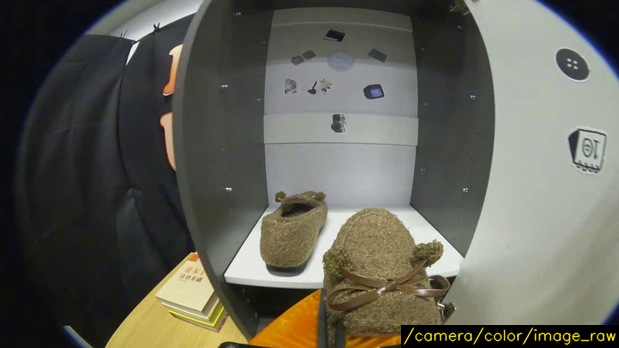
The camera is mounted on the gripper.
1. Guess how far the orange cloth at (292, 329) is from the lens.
Looks like 82 mm.
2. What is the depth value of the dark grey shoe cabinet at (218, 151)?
258 mm, roughly.
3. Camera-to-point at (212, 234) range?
It's 230 mm away.
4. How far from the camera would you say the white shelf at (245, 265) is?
It's about 253 mm away.
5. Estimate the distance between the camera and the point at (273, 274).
234 mm or so.
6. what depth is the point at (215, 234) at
That's 237 mm.
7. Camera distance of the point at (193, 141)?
201 mm.
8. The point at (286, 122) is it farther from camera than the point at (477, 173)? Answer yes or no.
yes
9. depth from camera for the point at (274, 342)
70 mm from the camera.
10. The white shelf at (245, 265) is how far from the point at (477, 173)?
Around 328 mm, point to point.
